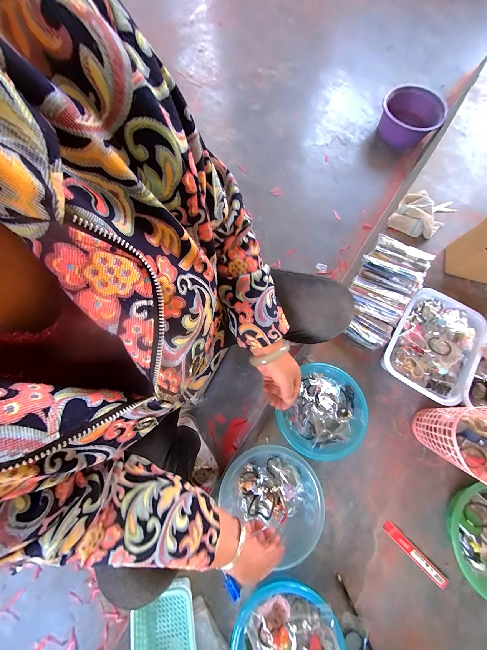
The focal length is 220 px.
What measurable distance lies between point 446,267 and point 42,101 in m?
0.958

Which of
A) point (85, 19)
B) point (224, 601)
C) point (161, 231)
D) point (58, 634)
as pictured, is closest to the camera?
point (85, 19)

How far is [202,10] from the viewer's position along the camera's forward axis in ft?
5.006

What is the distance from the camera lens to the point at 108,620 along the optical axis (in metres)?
0.655

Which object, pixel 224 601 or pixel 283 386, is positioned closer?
pixel 283 386

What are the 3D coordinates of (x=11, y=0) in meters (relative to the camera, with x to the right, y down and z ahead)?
(-0.109, -0.153, 0.102)

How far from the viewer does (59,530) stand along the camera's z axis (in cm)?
21.1

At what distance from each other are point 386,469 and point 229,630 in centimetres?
53.5

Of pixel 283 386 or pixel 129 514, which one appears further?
pixel 283 386

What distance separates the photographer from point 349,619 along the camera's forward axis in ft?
1.648

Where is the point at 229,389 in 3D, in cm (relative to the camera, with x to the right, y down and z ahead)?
(-5.4, 24.0, 80.4)

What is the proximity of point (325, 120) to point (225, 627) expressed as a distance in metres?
1.942

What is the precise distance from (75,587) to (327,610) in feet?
2.493

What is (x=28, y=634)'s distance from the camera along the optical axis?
2.121ft

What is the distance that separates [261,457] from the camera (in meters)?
0.577

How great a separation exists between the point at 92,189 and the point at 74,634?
1.209 metres

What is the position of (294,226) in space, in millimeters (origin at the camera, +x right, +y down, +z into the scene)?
(232, -445, 976)

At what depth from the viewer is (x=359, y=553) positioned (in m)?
0.532

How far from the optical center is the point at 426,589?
20.89 inches

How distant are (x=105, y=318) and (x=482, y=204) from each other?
4.111 ft

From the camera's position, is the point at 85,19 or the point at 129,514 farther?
the point at 129,514

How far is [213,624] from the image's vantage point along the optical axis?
50.1 centimetres

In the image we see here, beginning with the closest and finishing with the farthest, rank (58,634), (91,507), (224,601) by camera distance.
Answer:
1. (91,507)
2. (224,601)
3. (58,634)
